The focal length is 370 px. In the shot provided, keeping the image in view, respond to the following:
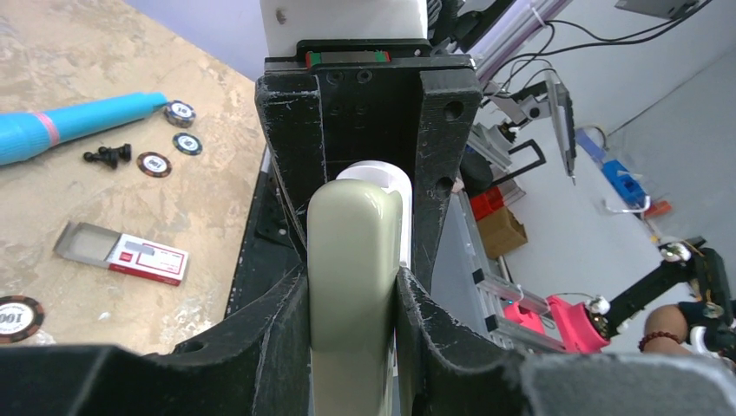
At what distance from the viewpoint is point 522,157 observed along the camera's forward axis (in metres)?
2.10

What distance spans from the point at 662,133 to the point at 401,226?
10.498 ft

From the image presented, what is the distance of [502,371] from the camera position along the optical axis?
3.8 cm

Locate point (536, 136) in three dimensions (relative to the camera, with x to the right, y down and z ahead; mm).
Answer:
(1169, -537, 2665)

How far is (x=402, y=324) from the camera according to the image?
0.337 feet

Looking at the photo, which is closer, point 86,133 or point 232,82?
point 86,133

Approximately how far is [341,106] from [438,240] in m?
0.07

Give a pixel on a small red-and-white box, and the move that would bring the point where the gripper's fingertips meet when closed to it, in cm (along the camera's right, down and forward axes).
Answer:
(121,253), offset (-24.6, 1.8, 22.4)

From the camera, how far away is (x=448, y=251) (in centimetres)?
82.1

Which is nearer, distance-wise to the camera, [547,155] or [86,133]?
[86,133]

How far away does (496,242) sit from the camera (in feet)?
9.10

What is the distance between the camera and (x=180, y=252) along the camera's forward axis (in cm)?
41.4

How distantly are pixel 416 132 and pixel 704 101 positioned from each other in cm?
324.3

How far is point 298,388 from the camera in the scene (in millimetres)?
110

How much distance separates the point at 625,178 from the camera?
2.52 m

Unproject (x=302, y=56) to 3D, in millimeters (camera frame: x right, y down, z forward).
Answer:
(-26, -56, 135)

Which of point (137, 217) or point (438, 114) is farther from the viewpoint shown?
point (137, 217)

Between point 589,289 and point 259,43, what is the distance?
100.05 inches

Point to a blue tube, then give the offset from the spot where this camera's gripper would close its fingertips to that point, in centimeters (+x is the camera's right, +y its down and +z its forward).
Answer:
[74, 126], offset (-31.7, -11.7, 25.1)
